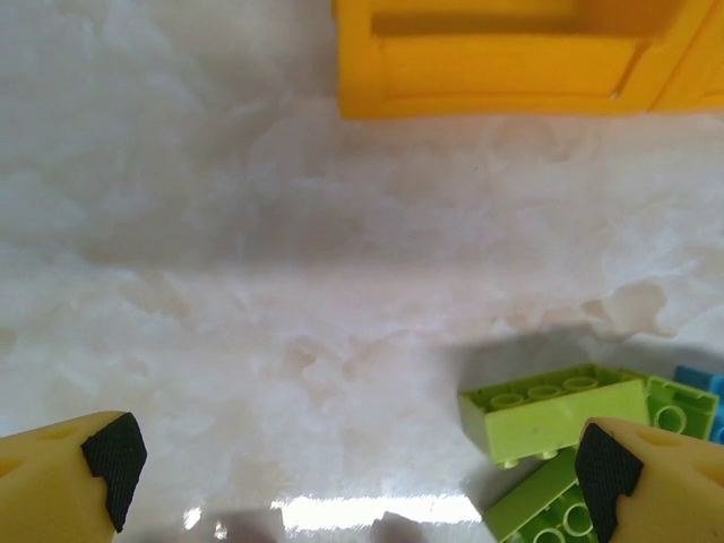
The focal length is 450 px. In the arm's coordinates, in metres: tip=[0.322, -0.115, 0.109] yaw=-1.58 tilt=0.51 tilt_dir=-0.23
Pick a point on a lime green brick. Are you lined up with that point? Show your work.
Lime green brick: at (518, 419)
Going straight down, the gripper lands at: (329, 364)
Offset right in the image: about 0.069 m
Offset up in the image: about -0.015 m
Image right, in the arm's axes = (cos(yaw), sin(yaw)) = (cos(-1.58), sin(-1.58)) = (-0.009, -1.000)
Image up, in the arm's axes = (-sin(yaw), cos(yaw)) = (1.000, -0.009)
Move = offset right * image right + offset up * image up = 0.069 * (-0.009, -1.000) + (-0.015) * (1.000, -0.009) = (-0.016, -0.069) m
New position = tip + move = (0.322, -0.115) + (-0.016, -0.069) = (0.306, -0.184) m
Distance to move = sqrt((-0.016)^2 + (-0.069)^2) = 0.071 m
Lined up (within 0.02 m)? 0.071 >= 0.02, so no
